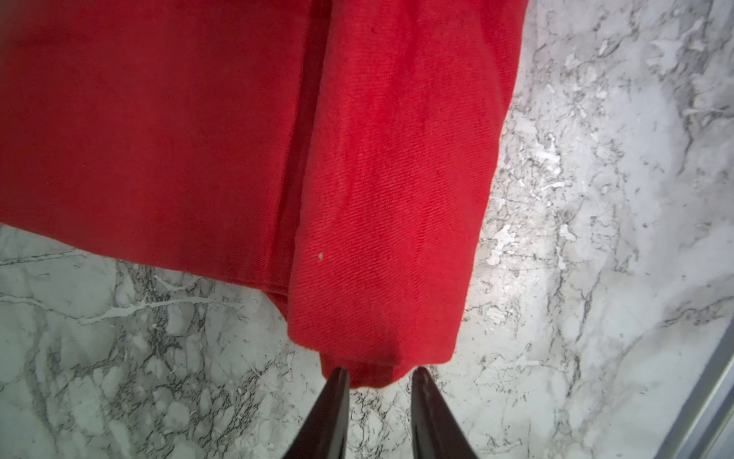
[request] Compute the distance along the gripper's forward axis from the finger tips to the red cloth at 377,198. Round it. Tell me briefly.
[reply] 5 cm in the pointing direction.
[request] Q: in the gripper's frame, how should the end effector translate to align with the red cloth at 377,198? Round it. Tell me briefly.
[reply] Move the gripper 0 cm right and 5 cm up.
